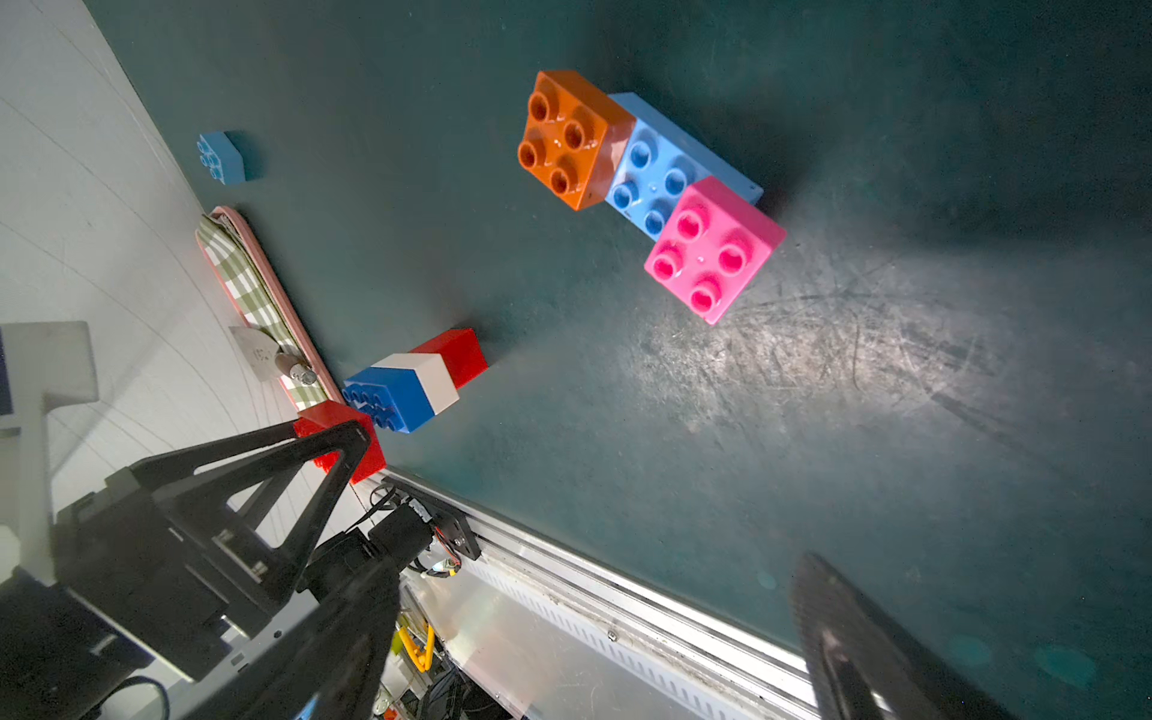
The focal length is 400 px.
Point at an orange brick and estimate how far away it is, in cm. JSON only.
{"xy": [565, 137], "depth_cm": 13.7}
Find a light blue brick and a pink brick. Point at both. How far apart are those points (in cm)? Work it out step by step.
Light blue brick: pixel (661, 168), depth: about 14.7 cm
Pink brick: pixel (714, 249), depth: about 12.8 cm
Offset in the image plane: about 3.5 cm
Depth offset = 14.7 - 12.8 = 1.9 cm
Total distance = sqrt(offset in the image plane^2 + depth offset^2) = sqrt(3.5^2 + 1.9^2) = 4.0 cm
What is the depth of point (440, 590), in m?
0.67
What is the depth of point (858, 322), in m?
0.15
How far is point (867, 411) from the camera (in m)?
0.16
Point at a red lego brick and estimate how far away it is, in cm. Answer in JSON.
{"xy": [367, 458], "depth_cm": 23.9}
